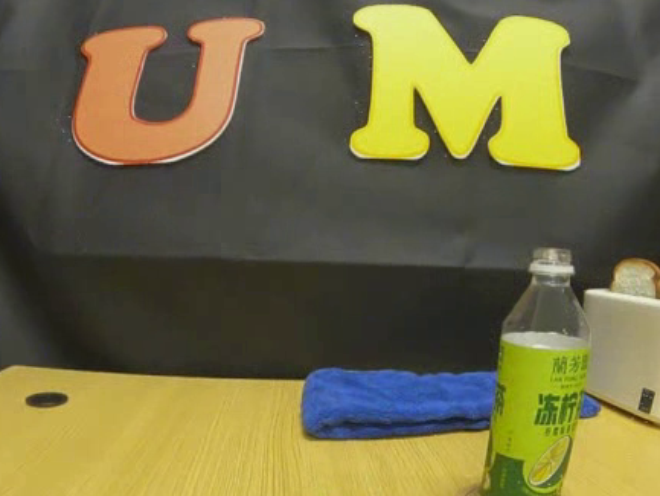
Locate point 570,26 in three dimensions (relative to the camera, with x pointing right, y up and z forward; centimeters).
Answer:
(41.1, 46.0, 70.3)

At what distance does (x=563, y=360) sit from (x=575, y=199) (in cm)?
50.6

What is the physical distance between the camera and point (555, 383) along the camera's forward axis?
10.44 inches

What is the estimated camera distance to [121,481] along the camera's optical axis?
316mm

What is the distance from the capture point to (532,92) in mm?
694

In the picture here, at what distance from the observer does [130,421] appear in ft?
1.479

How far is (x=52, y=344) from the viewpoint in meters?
0.685

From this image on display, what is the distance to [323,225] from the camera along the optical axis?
2.244 feet

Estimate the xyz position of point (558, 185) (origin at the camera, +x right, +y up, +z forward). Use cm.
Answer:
(34.7, 11.8, 68.6)

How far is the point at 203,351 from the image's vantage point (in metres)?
0.673

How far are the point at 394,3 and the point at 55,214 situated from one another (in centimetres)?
66.5

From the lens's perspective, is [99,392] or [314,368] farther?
[314,368]

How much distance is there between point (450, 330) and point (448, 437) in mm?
240

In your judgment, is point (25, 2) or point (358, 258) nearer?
point (358, 258)

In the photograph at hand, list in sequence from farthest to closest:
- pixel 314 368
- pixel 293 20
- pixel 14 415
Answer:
pixel 293 20 → pixel 314 368 → pixel 14 415

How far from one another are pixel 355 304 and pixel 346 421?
241 mm

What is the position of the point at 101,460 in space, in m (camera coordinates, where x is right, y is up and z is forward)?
(-0.201, -0.200, 0.349)

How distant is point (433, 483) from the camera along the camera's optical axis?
349 millimetres

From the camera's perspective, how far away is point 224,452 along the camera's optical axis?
39.8 centimetres

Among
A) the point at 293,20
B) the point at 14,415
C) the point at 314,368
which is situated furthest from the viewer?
the point at 293,20

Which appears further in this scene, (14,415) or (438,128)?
(438,128)

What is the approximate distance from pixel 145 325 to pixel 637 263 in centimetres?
71.3

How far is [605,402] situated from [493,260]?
0.924 feet
